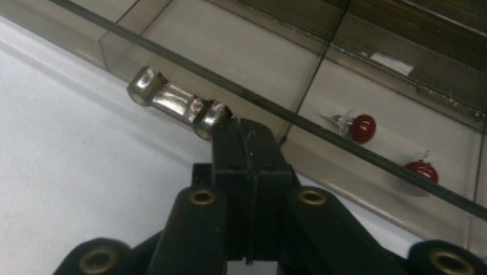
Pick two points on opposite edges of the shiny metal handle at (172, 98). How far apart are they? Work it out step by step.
True span ≈ 2.8 cm
Endpoints: (134, 78), (217, 123)
Span in the image = √((217 − 134)² + (123 − 78)²) = 94 px
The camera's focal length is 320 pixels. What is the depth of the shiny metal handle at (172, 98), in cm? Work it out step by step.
Depth = focal length × true span ÷ span in the image = 320 × 2.8 ÷ 94 = 9.5 cm
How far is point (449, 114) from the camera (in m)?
0.135
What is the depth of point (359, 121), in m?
0.118
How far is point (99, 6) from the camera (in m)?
0.146
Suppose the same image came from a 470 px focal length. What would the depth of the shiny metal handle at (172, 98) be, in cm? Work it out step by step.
Depth = focal length × true span ÷ span in the image = 470 × 2.8 ÷ 94 = 14.0 cm
